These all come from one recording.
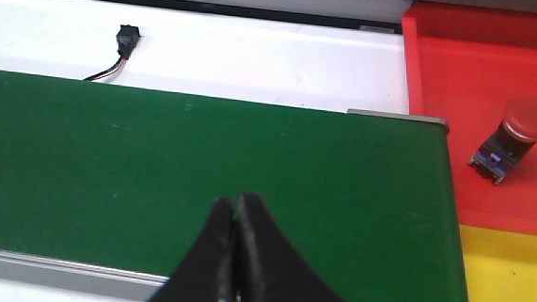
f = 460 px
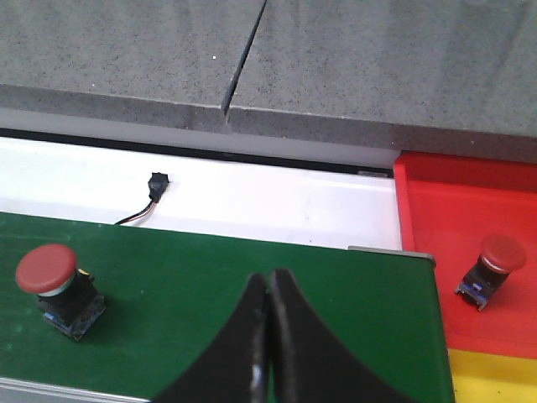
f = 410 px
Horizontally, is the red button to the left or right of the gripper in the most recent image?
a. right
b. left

b

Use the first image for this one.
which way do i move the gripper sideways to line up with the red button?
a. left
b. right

b

